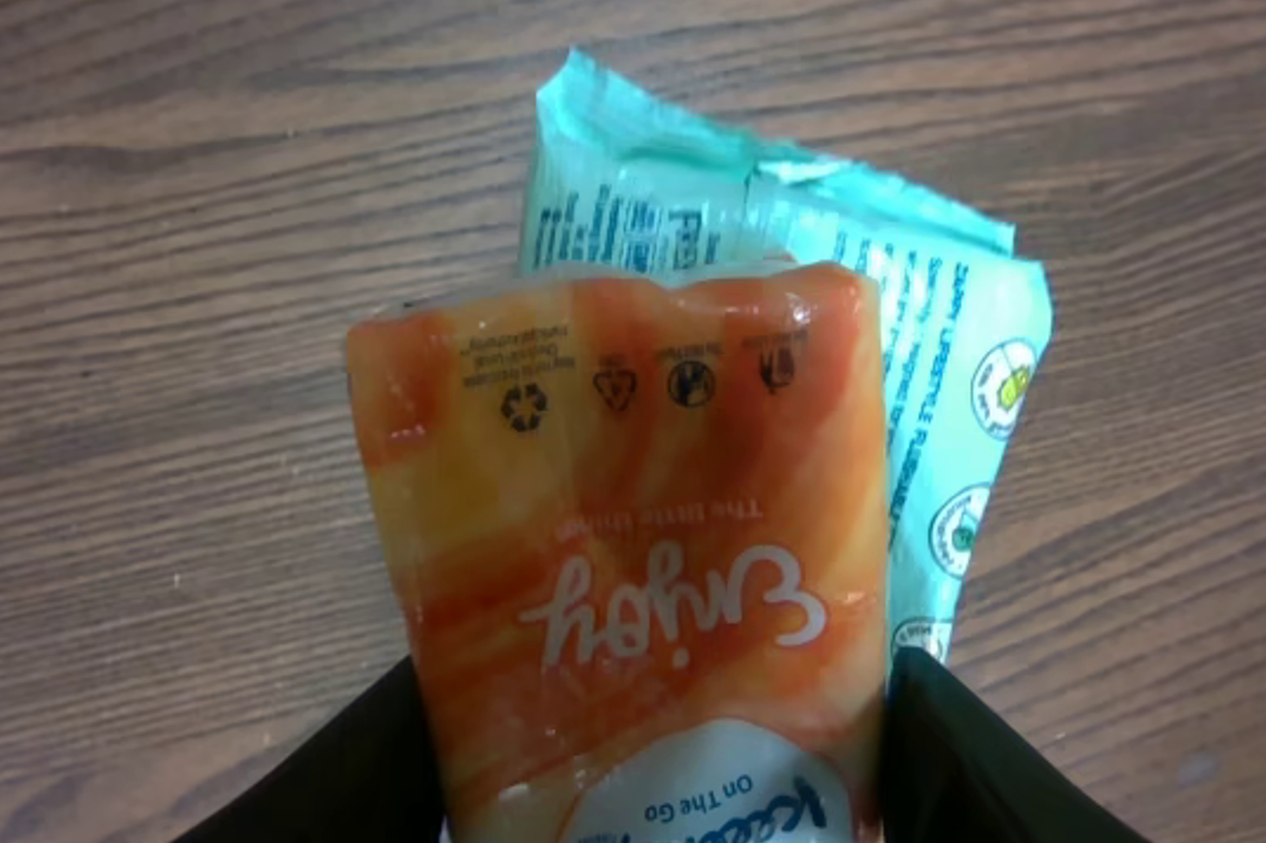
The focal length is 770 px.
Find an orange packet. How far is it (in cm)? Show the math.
Pixel: (620, 430)
Edges: (392, 581), (885, 551)
Apparent size = sqrt((885 - 392)**2 + (581 - 551)**2) = 494 px
Physical size ~ 5.0 cm
Depth = focal length * physical size / apparent size = 770 * 5.0 / 494 = 7.8 cm
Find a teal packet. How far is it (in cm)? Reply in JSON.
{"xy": [667, 197], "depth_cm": 9.7}
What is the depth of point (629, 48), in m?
0.197
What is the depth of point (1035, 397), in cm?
22.0
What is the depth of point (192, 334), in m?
0.195
